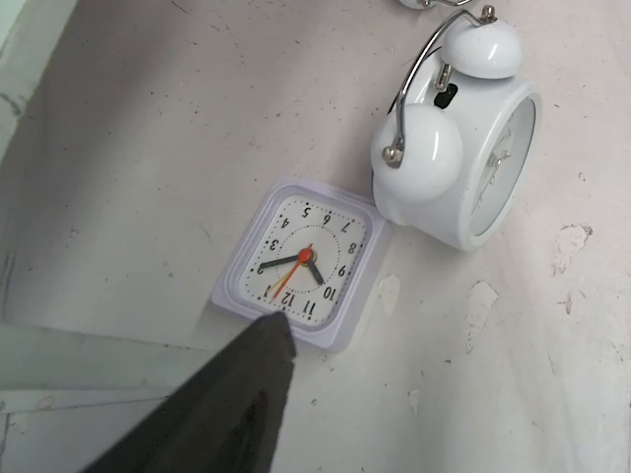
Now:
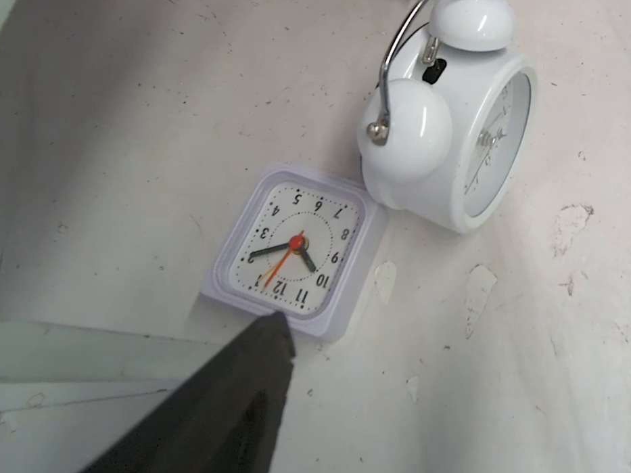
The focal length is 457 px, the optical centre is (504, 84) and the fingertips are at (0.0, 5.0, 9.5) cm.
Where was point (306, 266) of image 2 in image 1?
[314, 278]
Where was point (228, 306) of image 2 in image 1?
[236, 315]
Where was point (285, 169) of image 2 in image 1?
[296, 183]
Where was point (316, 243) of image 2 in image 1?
[324, 256]
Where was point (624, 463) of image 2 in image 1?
out of view
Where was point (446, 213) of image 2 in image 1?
[453, 233]
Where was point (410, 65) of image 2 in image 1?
[423, 89]
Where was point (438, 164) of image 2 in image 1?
[448, 186]
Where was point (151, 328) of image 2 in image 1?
[160, 334]
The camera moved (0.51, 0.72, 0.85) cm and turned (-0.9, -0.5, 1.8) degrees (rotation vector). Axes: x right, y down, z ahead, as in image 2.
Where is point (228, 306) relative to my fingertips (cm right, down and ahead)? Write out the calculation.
Match in image 1: (236, 315)
Lens distortion: small
Without the rotation = (236, 315) rotated by (0.9, 0.5, -1.8) degrees = (251, 313)
Disparity in x = 251 - 228 = 23 px
Pixels from centre = 251 - 504 = -253 px
Depth = (focal length × move right - pixels from centre × move ahead) / disparity = (457 × 0.51 - (-253) × 0.85) / 23 = (233.07 - (-215.05)) / 23 = 448.12 / 23 = 19.5 cm
Right of the camera ≈ -11.8 cm
Down from the camera ≈ 8.9 cm
Offset = (right, down, depth) - fingertips = (-11.8, 8.9, 19.5) - (0.0, 5.0, 9.5) = (-11.8, 3.9, 10.0) cm
Between the fingers? no
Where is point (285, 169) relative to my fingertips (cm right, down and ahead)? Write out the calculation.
Match in image 1: (296, 183)
Lens distortion: small, but non-square pixels can throw off triangulation
Estimated depth ≈ 22.2 cm
Right of the camera ≈ -10.6 cm
Down from the camera ≈ 3.8 cm
Offset = (right, down, depth) - fingertips = (-10.6, 3.8, 22.2) - (0.0, 5.0, 9.5) = (-10.6, -1.2, 12.7) cm
Between the fingers? no
